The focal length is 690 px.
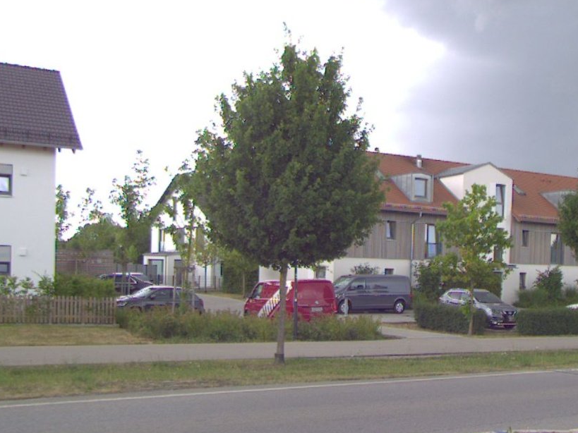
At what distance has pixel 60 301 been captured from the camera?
76.3 ft

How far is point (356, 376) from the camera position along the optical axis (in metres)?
10.5

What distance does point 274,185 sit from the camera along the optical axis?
44.8 ft

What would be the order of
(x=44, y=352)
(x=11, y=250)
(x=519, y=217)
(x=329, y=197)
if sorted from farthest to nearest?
(x=519, y=217), (x=11, y=250), (x=44, y=352), (x=329, y=197)

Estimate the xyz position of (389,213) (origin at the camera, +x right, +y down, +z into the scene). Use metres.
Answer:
(6.30, -0.18, 43.02)

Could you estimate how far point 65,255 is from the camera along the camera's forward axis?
4178cm

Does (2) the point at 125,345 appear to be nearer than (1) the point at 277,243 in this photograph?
No

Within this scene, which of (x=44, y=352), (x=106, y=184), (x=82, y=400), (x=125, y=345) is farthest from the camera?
(x=106, y=184)

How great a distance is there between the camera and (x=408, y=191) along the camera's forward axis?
44.0m

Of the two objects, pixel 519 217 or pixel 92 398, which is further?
pixel 519 217

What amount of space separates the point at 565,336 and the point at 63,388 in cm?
1945

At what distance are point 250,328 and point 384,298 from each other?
15908 millimetres

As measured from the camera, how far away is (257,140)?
47.6 ft

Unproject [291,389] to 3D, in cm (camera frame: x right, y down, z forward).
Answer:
(3, 224, 921)

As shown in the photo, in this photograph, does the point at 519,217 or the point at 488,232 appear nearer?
the point at 488,232

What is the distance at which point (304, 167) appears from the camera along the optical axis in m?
14.4

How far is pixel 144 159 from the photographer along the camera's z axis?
33.0 meters

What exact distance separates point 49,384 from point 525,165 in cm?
5193

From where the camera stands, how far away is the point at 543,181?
2129 inches

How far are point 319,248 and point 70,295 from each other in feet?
38.9

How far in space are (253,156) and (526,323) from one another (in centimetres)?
1648

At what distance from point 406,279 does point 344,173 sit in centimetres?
2352

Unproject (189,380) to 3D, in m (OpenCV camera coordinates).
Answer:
(-1.43, 2.28, 9.94)
